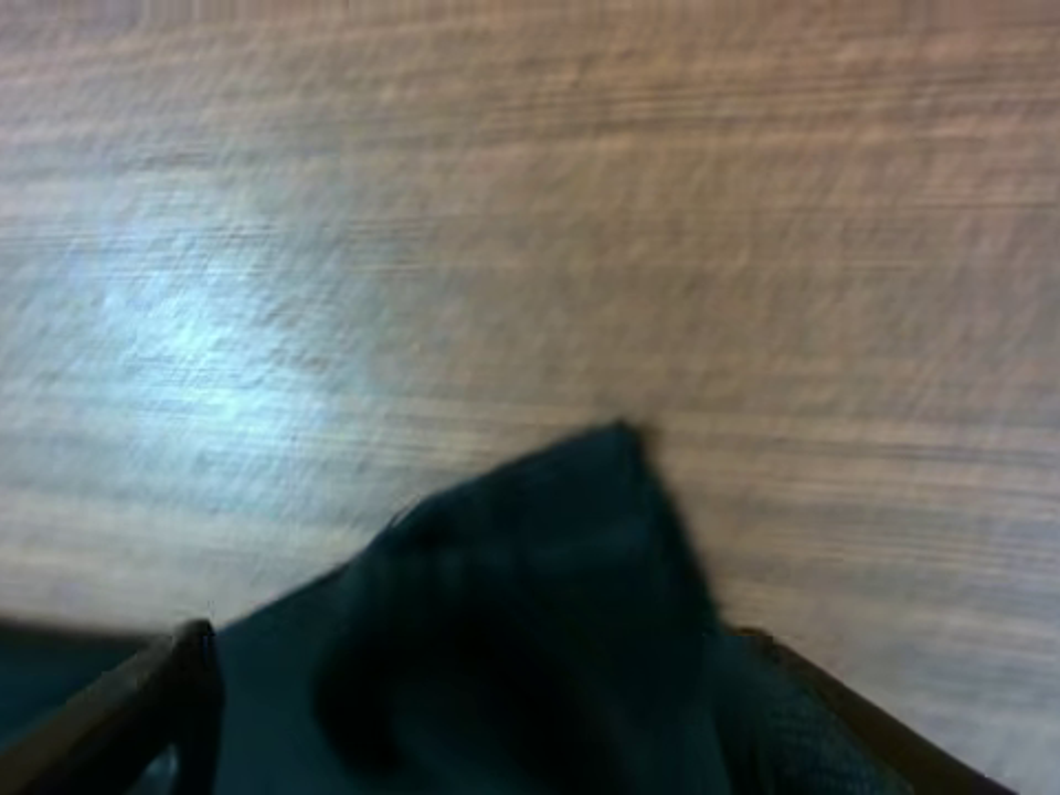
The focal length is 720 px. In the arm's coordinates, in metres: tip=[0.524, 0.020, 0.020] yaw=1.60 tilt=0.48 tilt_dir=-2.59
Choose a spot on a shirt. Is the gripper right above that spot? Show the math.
Shirt: at (535, 577)
Going straight down, the gripper lands at: (524, 598)
Offset right in the image ≈ 0.002 m
Offset up in the image ≈ 0.004 m
Image right, in the arm's axes = (cos(yaw), sin(yaw)) = (cos(1.60), sin(1.60)) = (-0.029, 1.000)
Image up, in the arm's axes = (-sin(yaw), cos(yaw)) = (-1.000, -0.029)
Move = offset right × image right + offset up × image up = 0.002 × (-0.029, 1.000) + 0.004 × (-1.000, -0.029) = (-0.004, 0.002) m
Target = tip + move = (0.524, 0.020) + (-0.004, 0.002) = (0.520, 0.022) m
Distance to move = √((-0.004)² + 0.002²) = 0.004 m
Lined up (within 0.02 m)? 0.004 < 0.02, so yes
